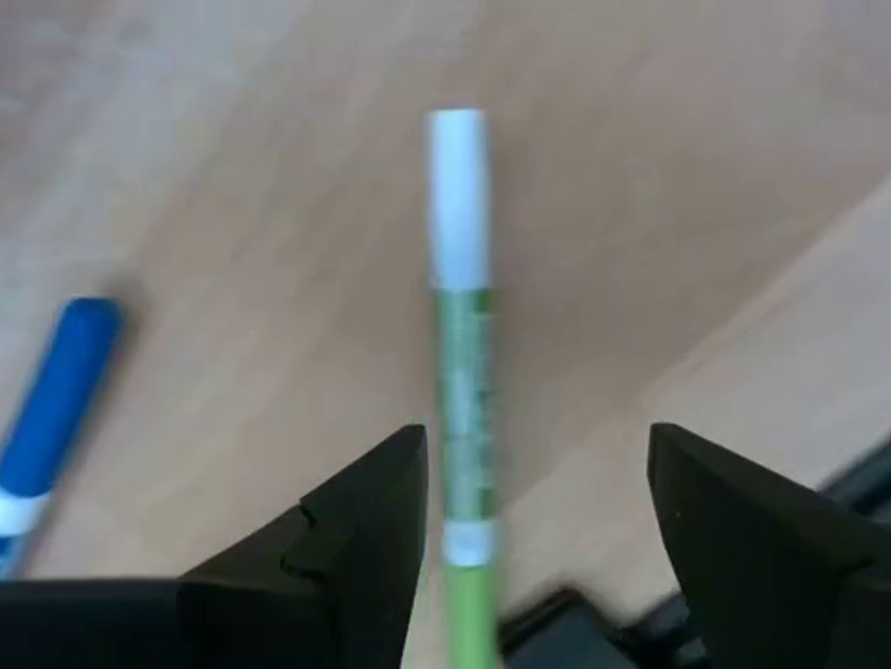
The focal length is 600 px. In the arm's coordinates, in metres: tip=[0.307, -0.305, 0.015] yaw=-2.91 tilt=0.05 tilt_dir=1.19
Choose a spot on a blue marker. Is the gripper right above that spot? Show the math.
Blue marker: at (38, 437)
Where the gripper would land: (529, 394)
Gap right in the image: about -0.104 m
Gap up in the image: about -0.007 m
Image right, in the arm's axes = (cos(yaw), sin(yaw)) = (cos(-2.91), sin(-2.91)) = (-0.973, -0.230)
Image up, in the arm's axes = (-sin(yaw), cos(yaw)) = (0.230, -0.973)
Move = gap right * image right + gap up * image up = -0.104 * (-0.973, -0.230) + (-0.007) * (0.230, -0.973) = (0.100, 0.031) m
New position = tip + move = (0.307, -0.305) + (0.100, 0.031) = (0.407, -0.274) m
Length of the move = sqrt(0.100^2 + 0.031^2) = 0.105 m
Lined up (within 0.02 m)? 0.105 >= 0.02, so no
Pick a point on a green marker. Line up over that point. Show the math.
Green marker: at (466, 372)
Where the gripper would land: (529, 394)
Gap right in the image: about -0.013 m
Gap up in the image: about 0.009 m
Image right, in the arm's axes = (cos(yaw), sin(yaw)) = (cos(-2.91), sin(-2.91)) = (-0.973, -0.230)
Image up, in the arm's axes = (-sin(yaw), cos(yaw)) = (0.230, -0.973)
Move = gap right * image right + gap up * image up = -0.013 * (-0.973, -0.230) + 0.009 * (0.230, -0.973) = (0.015, -0.006) m
New position = tip + move = (0.307, -0.305) + (0.015, -0.006) = (0.322, -0.311) m
Length of the move = sqrt(0.015^2 + (-0.006)^2) = 0.016 m
Lined up to begin with (within 0.02 m)? 0.016 < 0.02, so yes
